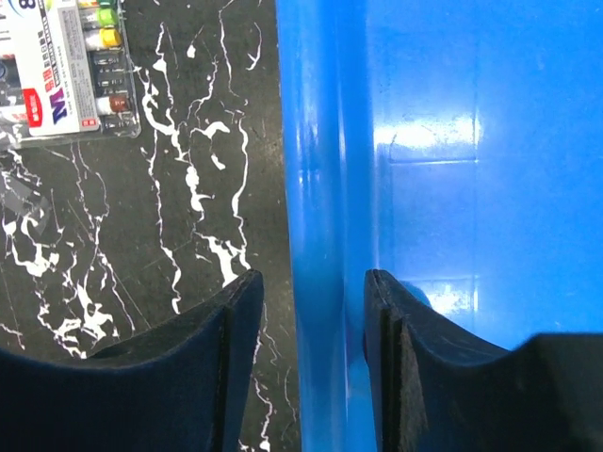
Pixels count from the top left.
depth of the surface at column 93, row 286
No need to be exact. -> 283 millimeters
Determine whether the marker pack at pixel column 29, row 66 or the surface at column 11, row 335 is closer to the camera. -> the marker pack at pixel column 29, row 66
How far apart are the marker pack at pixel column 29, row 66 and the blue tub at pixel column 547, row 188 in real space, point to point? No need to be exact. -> 316 millimeters
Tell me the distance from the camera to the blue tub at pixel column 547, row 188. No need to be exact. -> 235 millimeters
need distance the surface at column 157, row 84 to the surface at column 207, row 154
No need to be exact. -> 52 millimeters
